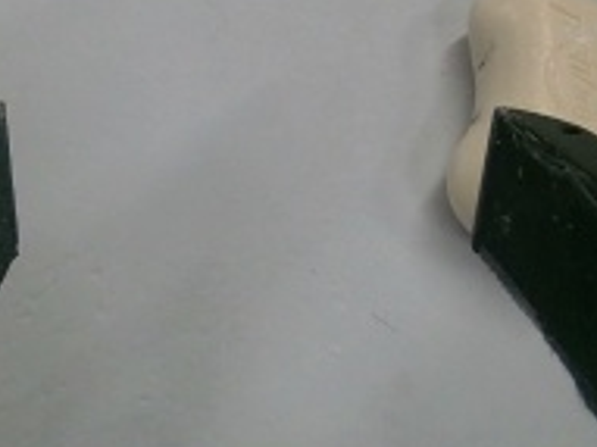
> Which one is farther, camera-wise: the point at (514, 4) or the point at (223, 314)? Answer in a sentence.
Of the two, the point at (514, 4) and the point at (223, 314), the farther is the point at (514, 4).
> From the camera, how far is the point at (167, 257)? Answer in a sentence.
Judging by eye, the point at (167, 257) is 17 cm from the camera.
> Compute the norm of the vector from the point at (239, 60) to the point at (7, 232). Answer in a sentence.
The actual distance between the point at (239, 60) and the point at (7, 232) is close to 12 cm.
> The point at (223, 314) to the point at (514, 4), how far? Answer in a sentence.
The direct distance between the point at (223, 314) and the point at (514, 4) works out to 13 cm.
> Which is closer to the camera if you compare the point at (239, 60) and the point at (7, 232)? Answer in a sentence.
Depth-wise, of the point at (239, 60) and the point at (7, 232), the nearer is the point at (7, 232).
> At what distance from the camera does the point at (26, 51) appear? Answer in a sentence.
In this image, the depth of the point at (26, 51) is roughly 19 cm.
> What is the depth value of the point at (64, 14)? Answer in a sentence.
From the viewpoint of this photo, the point at (64, 14) is 19 cm away.
